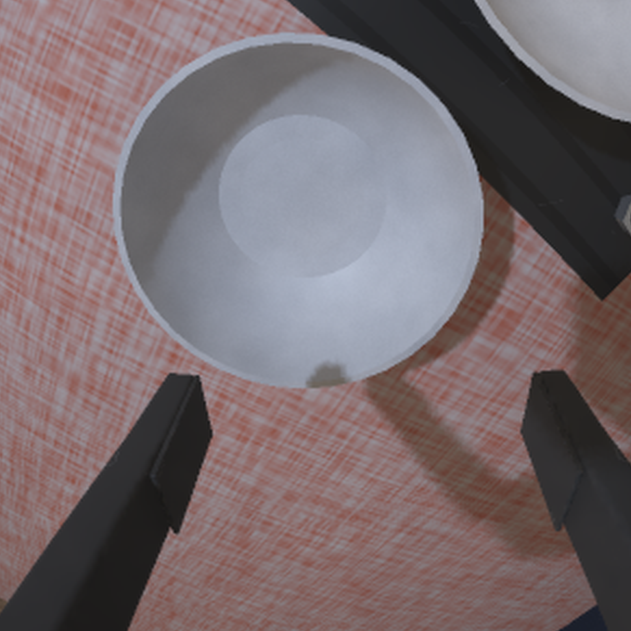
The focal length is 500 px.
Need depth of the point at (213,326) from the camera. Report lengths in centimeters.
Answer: roughly 19.5 centimeters
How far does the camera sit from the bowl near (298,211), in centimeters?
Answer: roughly 19.5 centimeters
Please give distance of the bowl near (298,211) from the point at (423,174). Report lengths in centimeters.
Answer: roughly 5.2 centimeters
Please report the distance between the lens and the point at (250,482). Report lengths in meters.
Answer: roughly 0.281 meters
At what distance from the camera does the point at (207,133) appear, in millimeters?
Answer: roughly 173 millimeters
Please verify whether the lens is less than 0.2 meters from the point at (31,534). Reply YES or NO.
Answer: NO
